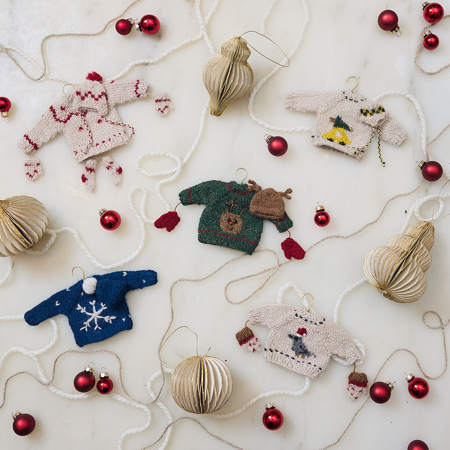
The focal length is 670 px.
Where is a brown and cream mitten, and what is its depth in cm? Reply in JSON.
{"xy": [357, 385], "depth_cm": 62.8}
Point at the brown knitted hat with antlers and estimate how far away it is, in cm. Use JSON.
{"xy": [268, 202], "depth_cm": 63.9}
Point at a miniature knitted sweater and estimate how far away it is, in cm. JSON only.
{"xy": [94, 304], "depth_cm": 64.2}
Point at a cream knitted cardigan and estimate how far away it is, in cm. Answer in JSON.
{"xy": [87, 117], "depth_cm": 66.2}
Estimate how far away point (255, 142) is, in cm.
66.1
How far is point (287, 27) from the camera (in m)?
0.669
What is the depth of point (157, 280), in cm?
64.9
